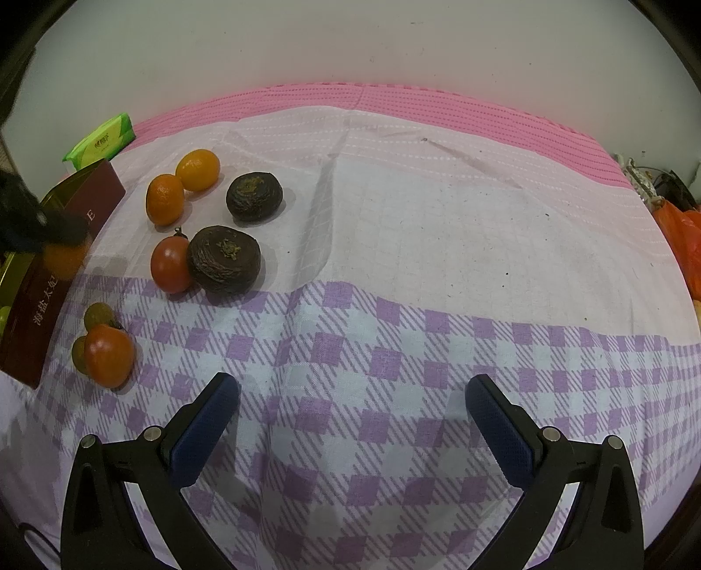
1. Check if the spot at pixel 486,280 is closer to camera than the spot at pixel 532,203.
yes
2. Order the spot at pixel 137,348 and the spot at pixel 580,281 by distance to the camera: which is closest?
spot at pixel 137,348
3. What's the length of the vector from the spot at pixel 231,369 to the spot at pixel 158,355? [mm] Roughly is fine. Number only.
47
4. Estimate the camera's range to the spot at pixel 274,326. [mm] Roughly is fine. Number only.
126
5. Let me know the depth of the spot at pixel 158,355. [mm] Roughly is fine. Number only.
115
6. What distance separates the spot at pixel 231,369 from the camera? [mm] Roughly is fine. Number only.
114
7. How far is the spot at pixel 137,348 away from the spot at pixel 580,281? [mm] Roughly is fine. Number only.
288
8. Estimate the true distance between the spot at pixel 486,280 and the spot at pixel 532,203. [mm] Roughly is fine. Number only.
98
